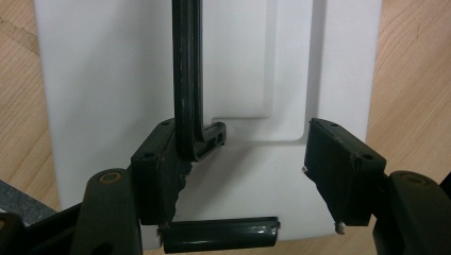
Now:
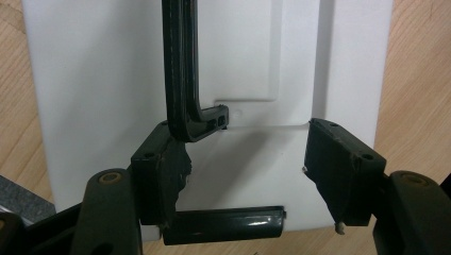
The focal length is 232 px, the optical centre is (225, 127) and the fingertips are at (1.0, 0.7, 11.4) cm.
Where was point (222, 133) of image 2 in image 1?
[220, 148]
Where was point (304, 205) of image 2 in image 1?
[298, 213]
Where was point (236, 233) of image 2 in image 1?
[233, 241]
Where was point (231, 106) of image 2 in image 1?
[228, 123]
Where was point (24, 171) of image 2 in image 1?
[33, 182]
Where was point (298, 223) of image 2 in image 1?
[292, 233]
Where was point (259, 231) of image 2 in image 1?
[254, 239]
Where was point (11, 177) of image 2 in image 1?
[19, 187]
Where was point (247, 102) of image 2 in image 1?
[243, 119]
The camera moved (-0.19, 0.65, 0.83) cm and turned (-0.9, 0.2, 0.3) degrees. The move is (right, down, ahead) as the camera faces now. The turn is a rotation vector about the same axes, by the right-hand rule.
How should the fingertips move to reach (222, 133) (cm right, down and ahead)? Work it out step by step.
In image 1: (220, 148)
Lens distortion: small, but the point shifts too little to triangulate reliably
Depth ≈ 12.6 cm
Right of the camera = (x − centre x) × depth / focal length = (222 − 225) × 12.6 / 232 = -0.2 cm
Down from the camera = (y − centre y) × depth / focal length = (133 − 127) × 12.6 / 232 = 0.3 cm
From the fingertips = (right, down, depth) − fingertips = (-0.2, 0.3, 12.6) − (1.0, 0.7, 11.4) = (-1.2, -0.4, 1.2) cm
Between the fingers? maybe
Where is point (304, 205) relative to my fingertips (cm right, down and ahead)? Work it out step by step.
In image 1: (298, 213)
Lens distortion: small
With the camera's turn undone = (298, 213) rotated by (0.9, -0.2, -0.3) degrees = (297, 208)
Shift in x = 297 − 304 = -7 px, too small to triangulate
Depth ≈ 13.7 cm
Right of the camera = (x − centre x) × depth / focal length = (304 − 225) × 13.7 / 232 = 4.7 cm
Down from the camera = (y − centre y) × depth / focal length = (205 − 127) × 13.7 / 232 = 4.6 cm
From the fingertips = (right, down, depth) − fingertips = (4.7, 4.6, 13.7) − (1.0, 0.7, 11.4) = (3.7, 3.9, 2.3) cm
Between the fingers? no
